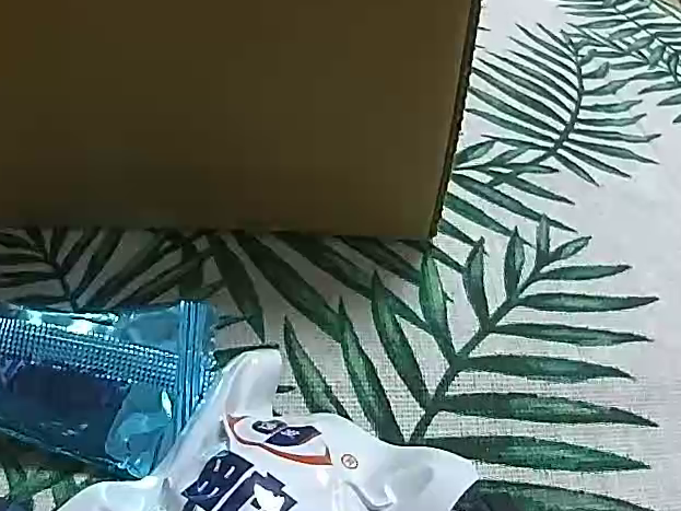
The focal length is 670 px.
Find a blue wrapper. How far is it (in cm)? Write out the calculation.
Position in the image: (72, 383)
Opposite edges: (64, 461), (73, 312)
Size in pixels = sqrt((73 - 64)^2 + (461 - 312)^2) = 149 px
Real size: about 3.0 cm
Depth = focal length * real size / size in pixels = 670 * 3.0 / 149 = 13.5 cm
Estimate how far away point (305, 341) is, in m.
0.151
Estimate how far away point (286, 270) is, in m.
0.166
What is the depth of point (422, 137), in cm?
14.2
